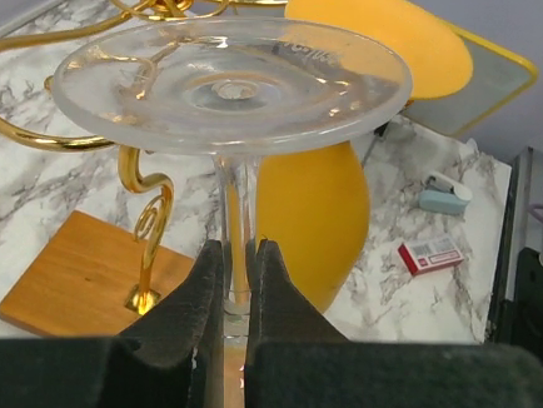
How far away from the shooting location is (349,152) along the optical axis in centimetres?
23.6

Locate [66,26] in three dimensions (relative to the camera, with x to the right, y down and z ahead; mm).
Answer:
(-295, -255, 694)

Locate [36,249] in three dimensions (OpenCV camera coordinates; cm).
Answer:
(-22.8, 4.4, 47.4)

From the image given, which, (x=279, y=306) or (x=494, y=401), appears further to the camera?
(x=279, y=306)

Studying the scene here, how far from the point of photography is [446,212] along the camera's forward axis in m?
0.635

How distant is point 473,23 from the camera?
0.660 m

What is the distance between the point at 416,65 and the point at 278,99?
0.094 metres

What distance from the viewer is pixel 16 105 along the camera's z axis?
1.904ft

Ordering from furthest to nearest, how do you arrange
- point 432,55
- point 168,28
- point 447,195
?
1. point 447,195
2. point 432,55
3. point 168,28

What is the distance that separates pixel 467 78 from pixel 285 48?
0.276 ft

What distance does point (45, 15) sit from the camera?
2.298 feet

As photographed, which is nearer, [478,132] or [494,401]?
[494,401]

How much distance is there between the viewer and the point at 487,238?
627mm

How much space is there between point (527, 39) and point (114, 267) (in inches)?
23.35

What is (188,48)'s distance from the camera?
0.125 metres

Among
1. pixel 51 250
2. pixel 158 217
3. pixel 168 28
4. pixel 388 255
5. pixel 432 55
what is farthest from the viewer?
pixel 388 255

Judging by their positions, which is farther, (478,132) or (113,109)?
(478,132)

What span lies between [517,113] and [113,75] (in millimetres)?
743

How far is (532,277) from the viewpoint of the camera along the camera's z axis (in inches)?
23.17

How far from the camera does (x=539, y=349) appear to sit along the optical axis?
525 millimetres

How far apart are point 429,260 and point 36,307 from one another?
1.347ft

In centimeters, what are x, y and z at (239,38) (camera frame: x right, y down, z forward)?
(-0.9, -4.5, 13.1)

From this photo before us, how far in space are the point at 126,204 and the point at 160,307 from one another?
1.501 ft
